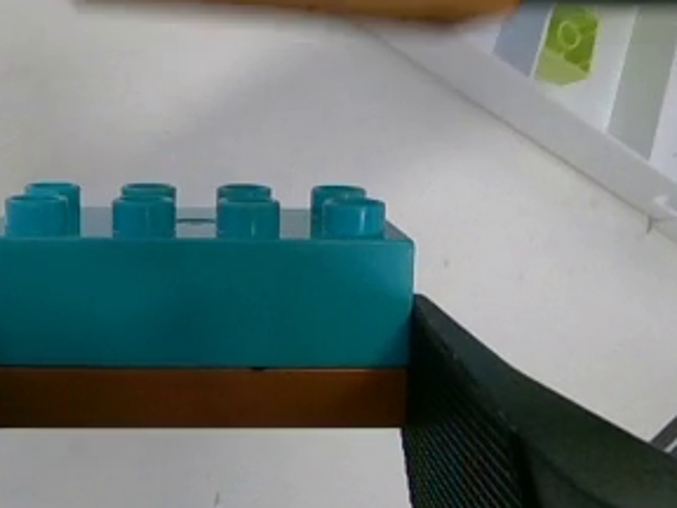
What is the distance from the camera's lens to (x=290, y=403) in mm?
137

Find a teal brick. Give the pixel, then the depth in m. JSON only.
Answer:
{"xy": [193, 290], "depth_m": 0.132}

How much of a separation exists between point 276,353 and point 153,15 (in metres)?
0.245

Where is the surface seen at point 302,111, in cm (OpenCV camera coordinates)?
(-1.6, -5.9, 38.1)

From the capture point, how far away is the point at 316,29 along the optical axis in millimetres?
387

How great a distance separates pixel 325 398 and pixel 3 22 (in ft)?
0.775

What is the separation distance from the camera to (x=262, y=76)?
372 mm

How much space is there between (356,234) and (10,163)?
21.3 cm

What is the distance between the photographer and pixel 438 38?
389 millimetres

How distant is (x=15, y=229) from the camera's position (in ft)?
0.421

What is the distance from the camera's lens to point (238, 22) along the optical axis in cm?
36.7

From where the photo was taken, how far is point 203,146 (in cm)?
35.5

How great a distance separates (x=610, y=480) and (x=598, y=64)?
42.4cm

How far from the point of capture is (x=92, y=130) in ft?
1.086

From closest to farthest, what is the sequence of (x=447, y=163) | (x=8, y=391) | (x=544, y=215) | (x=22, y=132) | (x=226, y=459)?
1. (x=8, y=391)
2. (x=22, y=132)
3. (x=226, y=459)
4. (x=447, y=163)
5. (x=544, y=215)

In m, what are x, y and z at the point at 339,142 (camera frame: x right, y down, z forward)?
(0.000, -0.047, 0.391)

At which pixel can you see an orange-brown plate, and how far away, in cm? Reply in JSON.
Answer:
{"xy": [193, 396], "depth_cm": 13.5}

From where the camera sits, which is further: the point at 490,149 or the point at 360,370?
the point at 490,149

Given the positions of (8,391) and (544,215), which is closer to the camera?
(8,391)
